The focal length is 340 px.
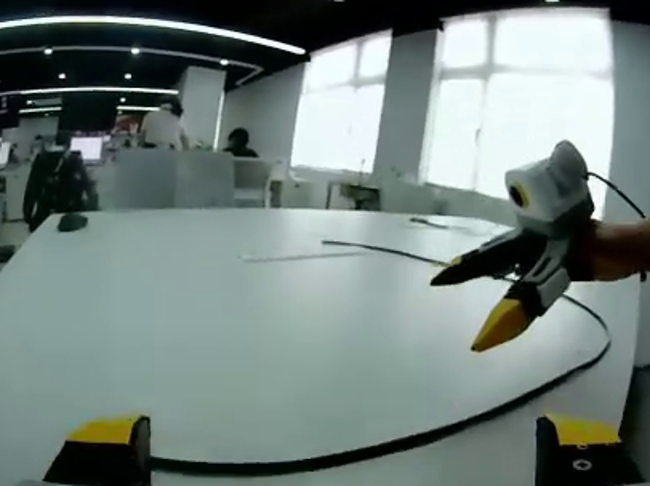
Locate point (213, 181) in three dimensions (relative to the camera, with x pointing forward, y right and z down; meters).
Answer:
(1.229, -0.423, -0.238)

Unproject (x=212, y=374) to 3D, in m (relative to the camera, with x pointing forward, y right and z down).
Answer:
(0.256, -0.095, 0.108)

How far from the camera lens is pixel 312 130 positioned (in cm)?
447.3

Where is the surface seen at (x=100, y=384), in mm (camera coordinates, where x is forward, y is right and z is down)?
(209, -182, 108)

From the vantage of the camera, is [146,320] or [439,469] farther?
[146,320]

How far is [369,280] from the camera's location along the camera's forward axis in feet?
1.844

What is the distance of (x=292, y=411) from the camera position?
226mm

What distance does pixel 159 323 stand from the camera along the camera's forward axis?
325 millimetres

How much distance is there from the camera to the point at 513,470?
16.7cm

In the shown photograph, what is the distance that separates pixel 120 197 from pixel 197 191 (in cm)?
29.3

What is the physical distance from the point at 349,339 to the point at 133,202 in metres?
1.013

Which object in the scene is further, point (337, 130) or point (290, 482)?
point (337, 130)

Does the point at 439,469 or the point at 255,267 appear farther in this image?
the point at 255,267

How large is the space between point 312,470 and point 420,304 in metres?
0.337

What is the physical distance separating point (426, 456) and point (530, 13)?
3266 millimetres

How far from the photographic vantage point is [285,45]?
13.531 ft

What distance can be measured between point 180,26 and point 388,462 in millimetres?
4889

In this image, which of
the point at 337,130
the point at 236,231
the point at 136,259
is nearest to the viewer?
the point at 136,259

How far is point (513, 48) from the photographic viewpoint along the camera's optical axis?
222.0 cm

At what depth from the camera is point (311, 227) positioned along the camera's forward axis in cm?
97.2

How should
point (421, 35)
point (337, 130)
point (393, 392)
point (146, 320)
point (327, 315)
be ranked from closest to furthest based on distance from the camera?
1. point (393, 392)
2. point (146, 320)
3. point (327, 315)
4. point (421, 35)
5. point (337, 130)

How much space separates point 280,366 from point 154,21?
4.770m

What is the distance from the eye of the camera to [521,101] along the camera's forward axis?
2239 mm
